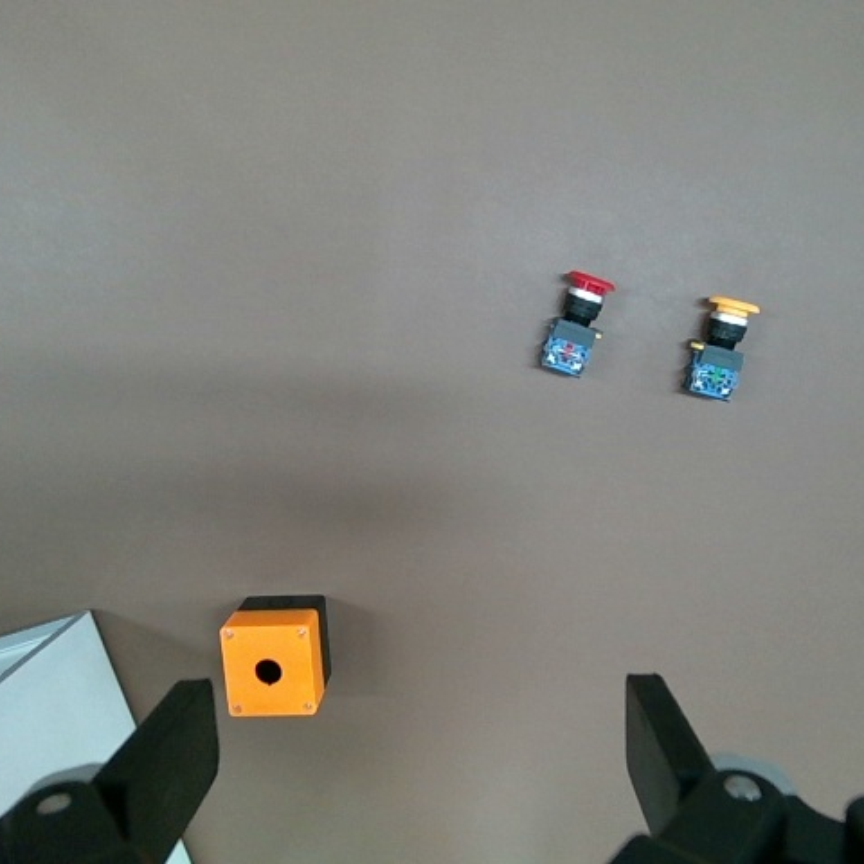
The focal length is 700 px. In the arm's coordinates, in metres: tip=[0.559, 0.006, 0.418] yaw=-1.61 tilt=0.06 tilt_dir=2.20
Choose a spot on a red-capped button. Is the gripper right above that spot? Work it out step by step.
Red-capped button: pixel (578, 326)
Going straight down, the gripper lands at: (472, 429)
Error right in the picture ≈ 0.085 m
Error up in the picture ≈ 0.083 m
Picture right, in the arm's axes = (cos(yaw), sin(yaw)) = (cos(-1.61), sin(-1.61)) = (-0.039, -0.999)
Picture up, in the arm's axes = (-sin(yaw), cos(yaw)) = (0.999, -0.039)
Move = error right * picture right + error up * picture up = 0.085 * (-0.039, -0.999) + 0.083 * (0.999, -0.039) = (0.080, -0.088) m
Target = tip + move = (0.559, 0.006) + (0.080, -0.088) = (0.639, -0.082) m
Length of the move = sqrt(0.080^2 + (-0.088)^2) = 0.119 m
Lined up (within 0.02 m)? 0.119 >= 0.02, so no
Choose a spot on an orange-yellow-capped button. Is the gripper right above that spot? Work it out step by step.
Orange-yellow-capped button: pixel (719, 348)
Going straight down, the gripper lands at: (472, 429)
Error right in the picture ≈ 0.194 m
Error up in the picture ≈ 0.066 m
Picture right, in the arm's axes = (cos(yaw), sin(yaw)) = (cos(-1.61), sin(-1.61)) = (-0.039, -0.999)
Picture up, in the arm's axes = (-sin(yaw), cos(yaw)) = (0.999, -0.039)
Move = error right * picture right + error up * picture up = 0.194 * (-0.039, -0.999) + 0.066 * (0.999, -0.039) = (0.058, -0.196) m
Target = tip + move = (0.559, 0.006) + (0.058, -0.196) = (0.617, -0.190) m
Length of the move = sqrt(0.058^2 + (-0.196)^2) = 0.204 m
Lined up (within 0.02 m)? 0.204 >= 0.02, so no
